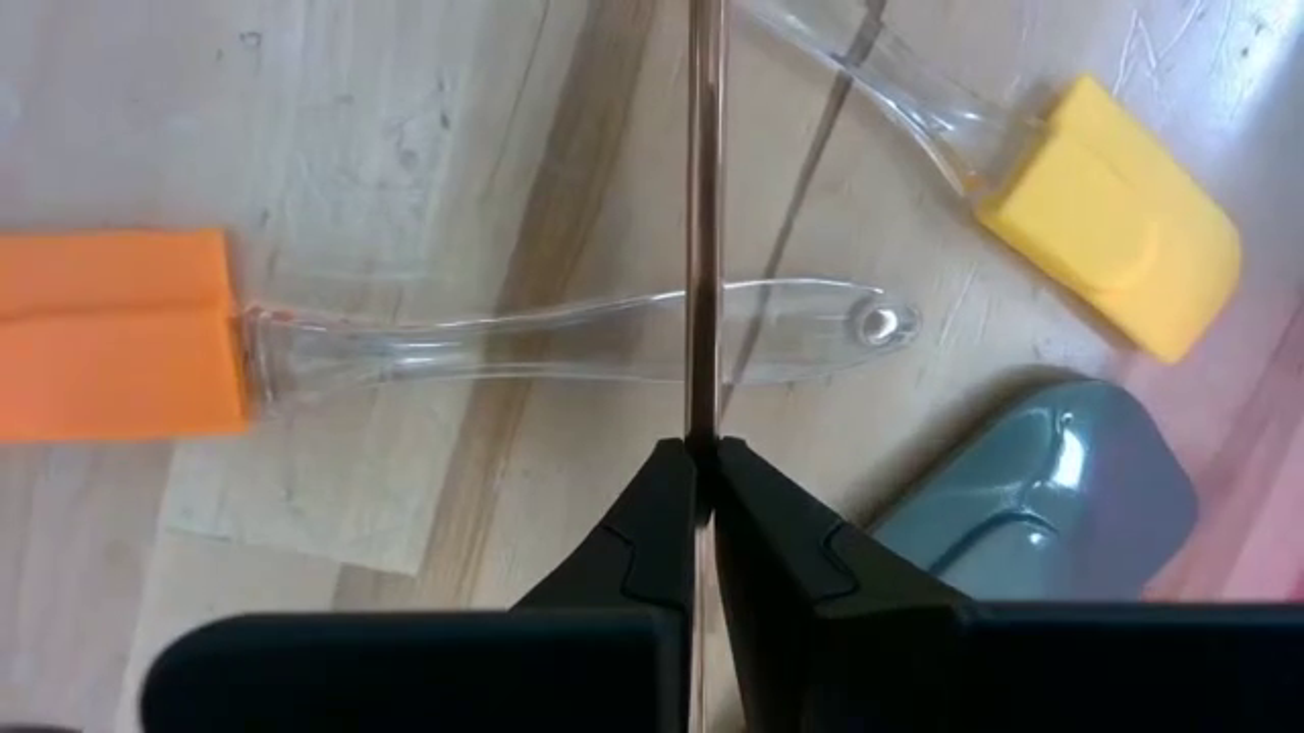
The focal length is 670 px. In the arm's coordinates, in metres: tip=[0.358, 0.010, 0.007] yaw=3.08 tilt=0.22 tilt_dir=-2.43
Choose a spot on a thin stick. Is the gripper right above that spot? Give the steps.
Thin stick: pixel (703, 398)
Going straight down, the gripper lands at: (693, 445)
Offset right in the picture ≈ 0.000 m
Offset up in the picture ≈ 0.010 m
Picture right, in the arm's axes = (cos(yaw), sin(yaw)) = (cos(3.08), sin(3.08)) = (-0.998, 0.062)
Picture up, in the arm's axes = (-sin(yaw), cos(yaw)) = (-0.062, -0.998)
Move = offset right × picture right + offset up × picture up = 0.000 × (-0.998, 0.062) + 0.010 × (-0.062, -0.998) = (-0.001, -0.010) m
Target = tip + move = (0.358, 0.010) + (-0.001, -0.010) = (0.357, 0.000) m
Distance to move = √((-0.001)² + (-0.010)²) = 0.010 m
Lined up (within 0.02 m)? 0.010 < 0.02, so yes
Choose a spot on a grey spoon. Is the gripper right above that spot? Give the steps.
Grey spoon: pixel (1040, 499)
Going straight down, the gripper lands at: (693, 445)
Offset right in the picture ≈ 0.074 m
Offset up in the picture ≈ -0.015 m
Picture right, in the arm's axes = (cos(yaw), sin(yaw)) = (cos(3.08), sin(3.08)) = (-0.998, 0.062)
Picture up, in the arm's axes = (-sin(yaw), cos(yaw)) = (-0.062, -0.998)
Move = offset right × picture right + offset up × picture up = 0.074 × (-0.998, 0.062) + (-0.015) × (-0.062, -0.998) = (-0.073, 0.020) m
Target = tip + move = (0.358, 0.010) + (-0.073, 0.020) = (0.285, 0.030) m
Distance to move = √((-0.073)² + 0.020²) = 0.076 m
Lined up (within 0.02 m)? 0.076 ≥ 0.02, so no
